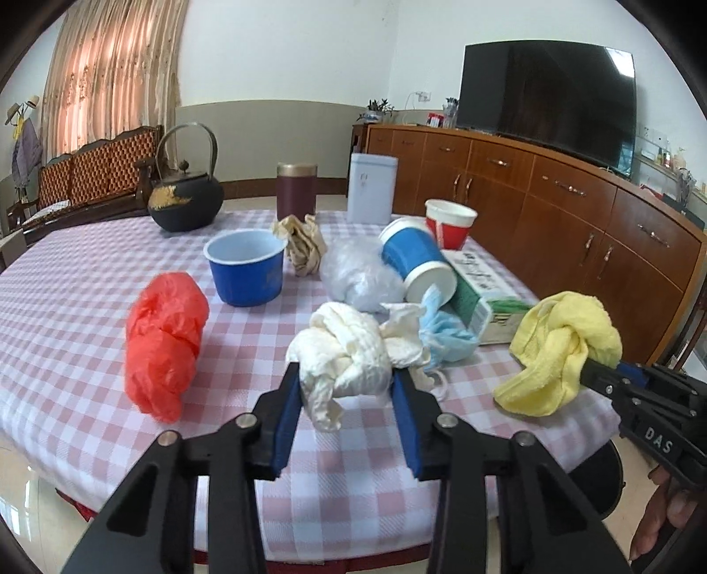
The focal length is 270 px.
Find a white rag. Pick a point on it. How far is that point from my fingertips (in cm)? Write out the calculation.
Where the fingertips would meet: pixel (345, 371), depth ≈ 13.1 cm
White rag: pixel (344, 353), depth ≈ 10.5 cm
Ahead = object depth - fingertip depth = 10.5 - 13.1 = -2.6 cm
Right of the fingertips ≈ 0.0 cm
Down from the fingertips ≈ -1.4 cm
Total distance = √(ahead² + right² + down²) = √((-2.6)² + 0.0² + (-1.4)²) = 3.0 cm
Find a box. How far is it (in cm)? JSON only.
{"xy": [484, 301], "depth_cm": 20.7}
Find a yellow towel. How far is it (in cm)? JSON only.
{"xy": [568, 327], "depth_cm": 13.2}
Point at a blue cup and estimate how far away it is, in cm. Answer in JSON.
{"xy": [237, 276], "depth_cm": 21.6}
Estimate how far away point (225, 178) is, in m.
2.155
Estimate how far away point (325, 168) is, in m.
2.444
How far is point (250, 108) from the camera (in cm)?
185.2
